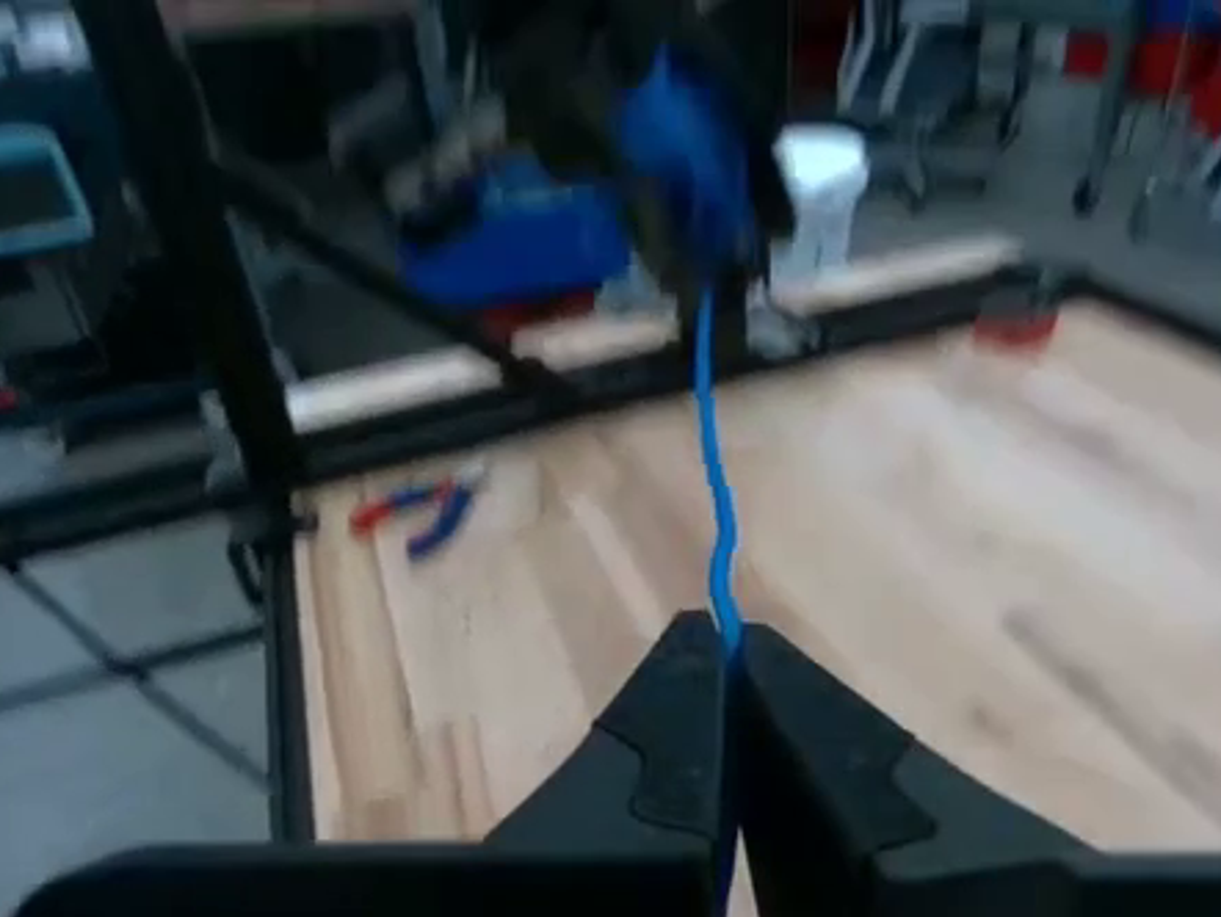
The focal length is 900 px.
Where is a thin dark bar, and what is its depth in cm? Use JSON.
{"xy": [255, 194], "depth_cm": 54.7}
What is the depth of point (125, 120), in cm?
50.3
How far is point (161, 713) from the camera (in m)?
1.51
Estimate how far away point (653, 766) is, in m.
0.07
